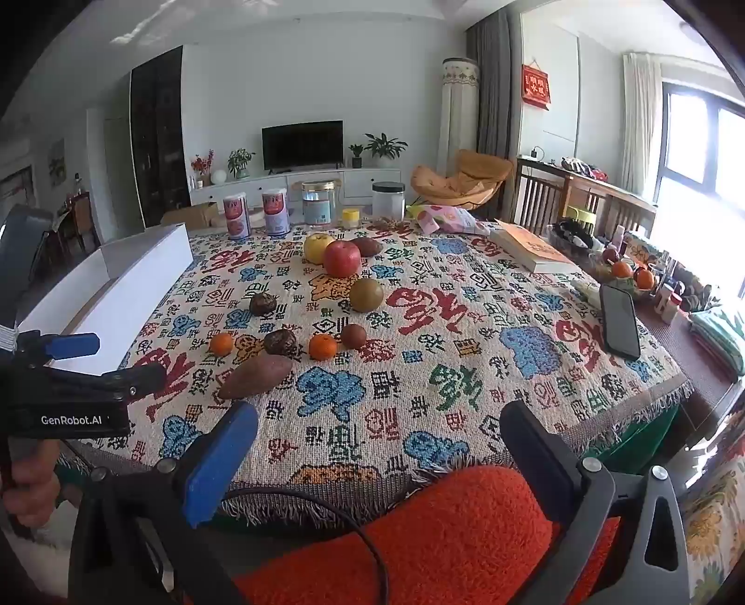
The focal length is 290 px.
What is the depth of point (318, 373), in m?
0.316
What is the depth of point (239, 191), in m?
2.585
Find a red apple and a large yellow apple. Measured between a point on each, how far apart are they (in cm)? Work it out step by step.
Red apple: pixel (342, 261), depth ≈ 47.2 cm
Large yellow apple: pixel (316, 242), depth ≈ 51.9 cm
Offset across the image ≈ 7.4 cm
Depth offset = 51.9 − 47.2 = 4.7 cm
Straight-line distance = √(offset across the image² + depth offset²) = √(7.4² + 4.7²) = 8.8 cm
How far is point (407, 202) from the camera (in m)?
2.905
